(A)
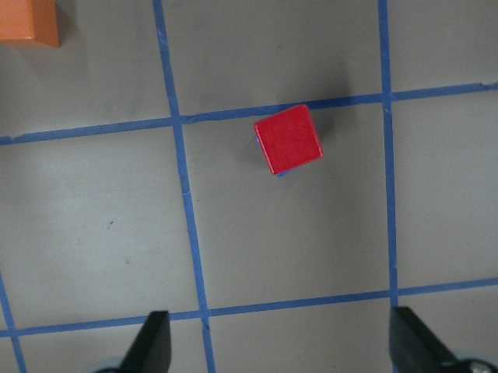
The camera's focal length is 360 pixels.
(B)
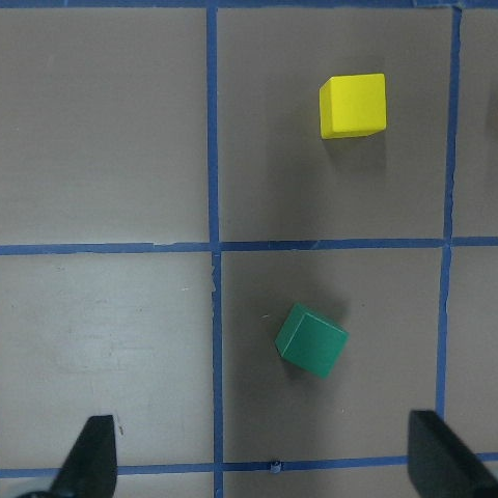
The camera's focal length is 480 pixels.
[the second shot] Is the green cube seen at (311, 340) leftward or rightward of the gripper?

right

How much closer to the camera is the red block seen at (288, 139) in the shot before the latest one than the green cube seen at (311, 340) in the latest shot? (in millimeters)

137 mm

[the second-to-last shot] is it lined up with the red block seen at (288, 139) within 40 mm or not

no

